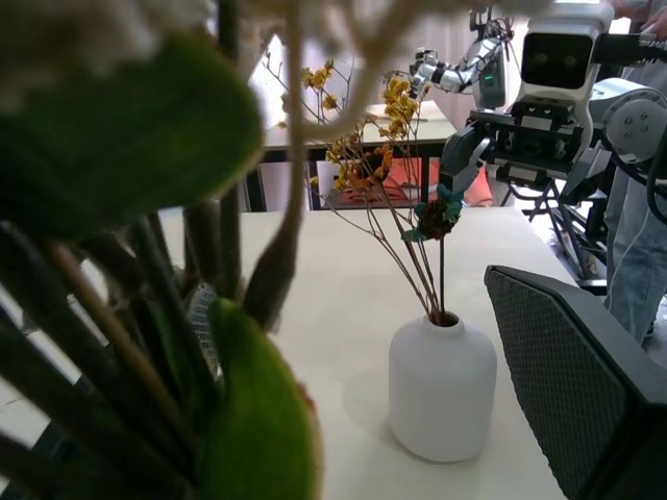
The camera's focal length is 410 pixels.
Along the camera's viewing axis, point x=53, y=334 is 0.062 m out.
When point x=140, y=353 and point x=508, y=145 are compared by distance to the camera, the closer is point x=140, y=353.
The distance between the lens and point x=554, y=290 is 0.077 m.
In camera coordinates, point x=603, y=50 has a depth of 0.237 m.
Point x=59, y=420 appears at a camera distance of 0.064 m.
